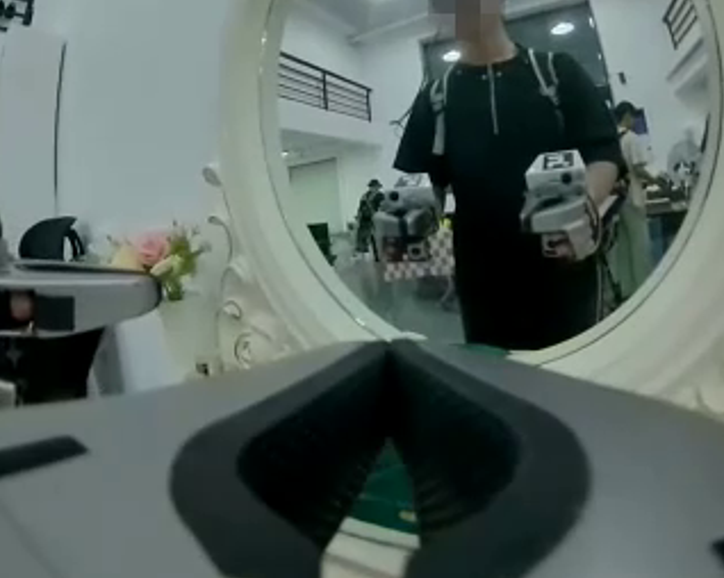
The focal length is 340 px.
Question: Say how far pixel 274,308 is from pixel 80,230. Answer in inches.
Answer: 33.9 inches

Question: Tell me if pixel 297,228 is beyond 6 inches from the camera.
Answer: Yep

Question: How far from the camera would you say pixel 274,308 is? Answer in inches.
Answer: 15.0 inches

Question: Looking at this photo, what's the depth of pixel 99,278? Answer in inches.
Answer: 7.0 inches

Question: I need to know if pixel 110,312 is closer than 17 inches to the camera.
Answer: Yep

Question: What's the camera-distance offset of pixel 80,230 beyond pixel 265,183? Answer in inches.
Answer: 18.3 inches

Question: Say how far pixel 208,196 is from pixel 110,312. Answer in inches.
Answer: 10.9 inches

